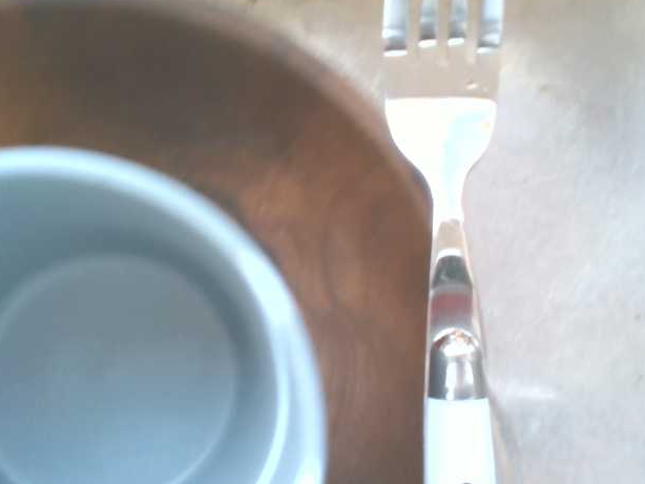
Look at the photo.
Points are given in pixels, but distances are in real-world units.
The direct distance between pixel (515, 458) and pixel (345, 379) works out to 2.2 in.
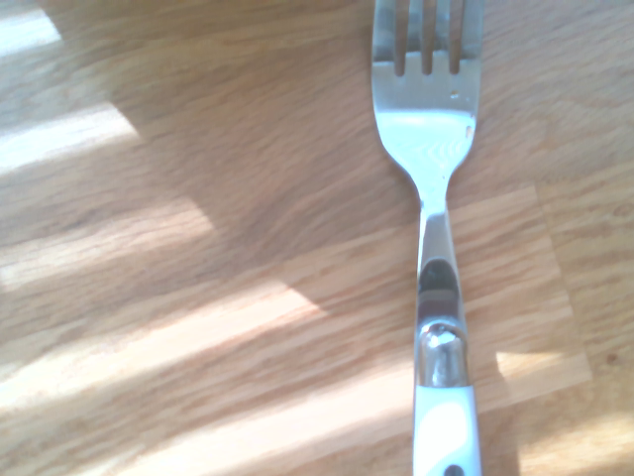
The direct distance between pixel (246, 253) and pixel (524, 112) works out to 2.9 in.
